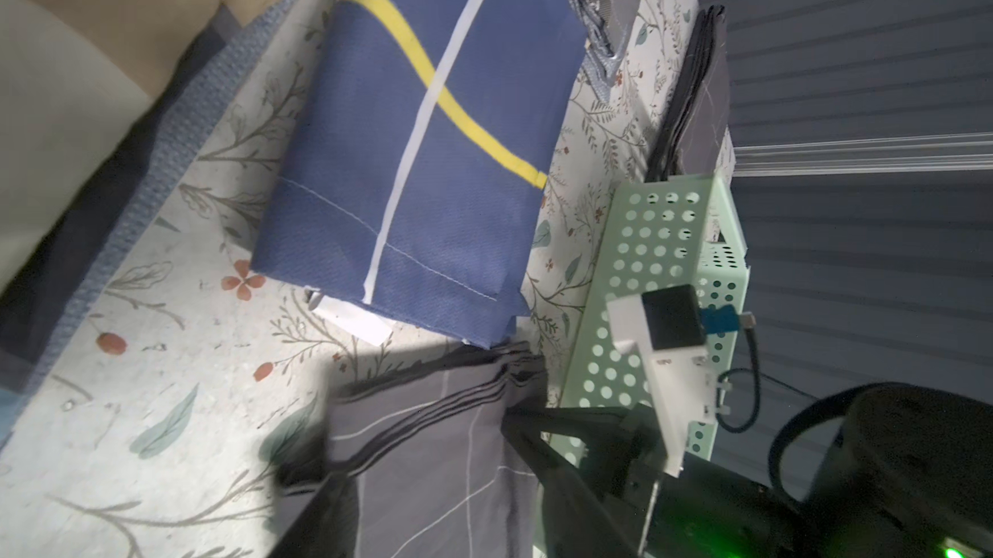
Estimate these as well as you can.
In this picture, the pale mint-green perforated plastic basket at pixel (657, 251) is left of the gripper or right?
right
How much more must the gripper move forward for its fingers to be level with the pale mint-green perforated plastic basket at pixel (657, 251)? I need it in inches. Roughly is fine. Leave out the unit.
9
